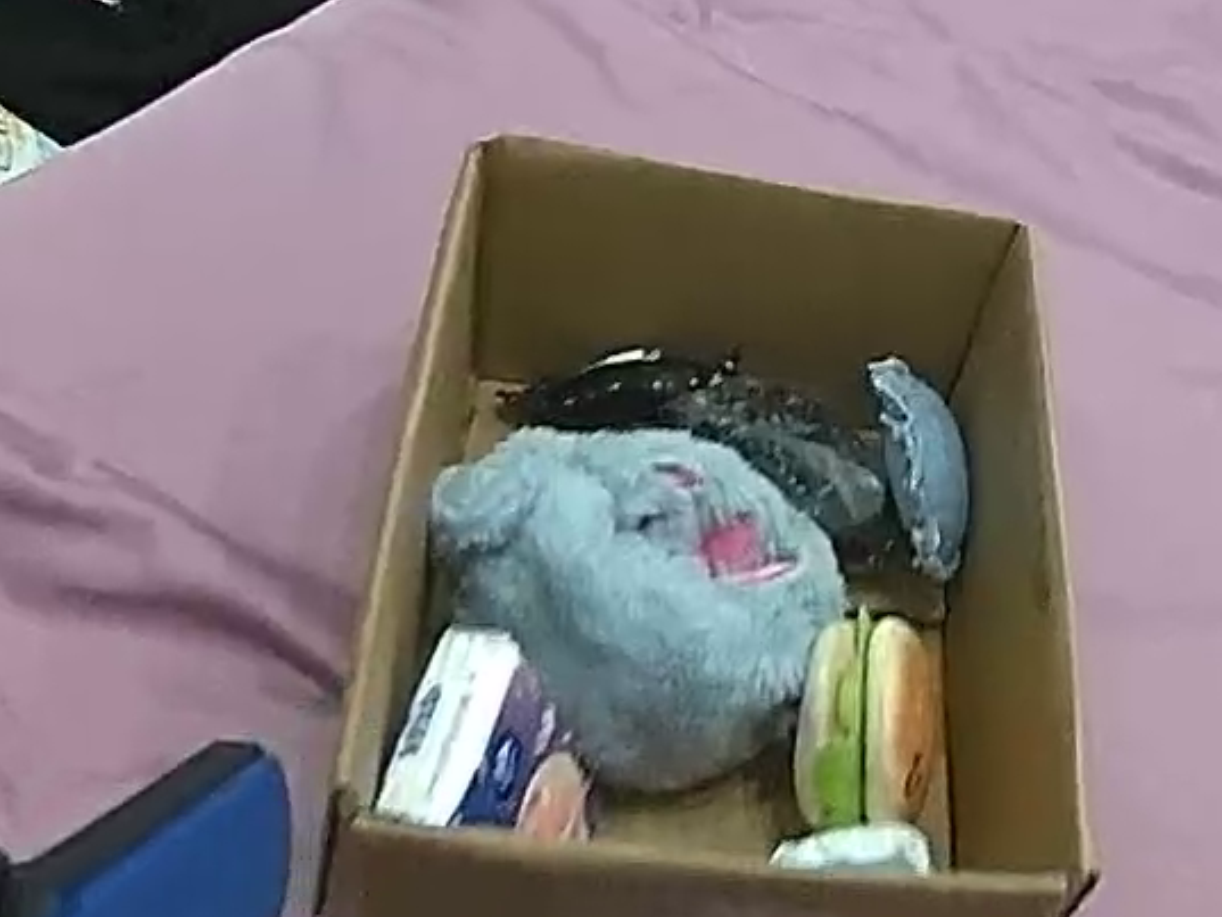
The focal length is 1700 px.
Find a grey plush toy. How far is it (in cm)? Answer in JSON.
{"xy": [663, 590], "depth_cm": 37.3}
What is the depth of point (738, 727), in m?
0.38
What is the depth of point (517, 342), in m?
0.48
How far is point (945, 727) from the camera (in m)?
0.42
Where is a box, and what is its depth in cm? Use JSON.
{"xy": [574, 251], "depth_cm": 45.2}
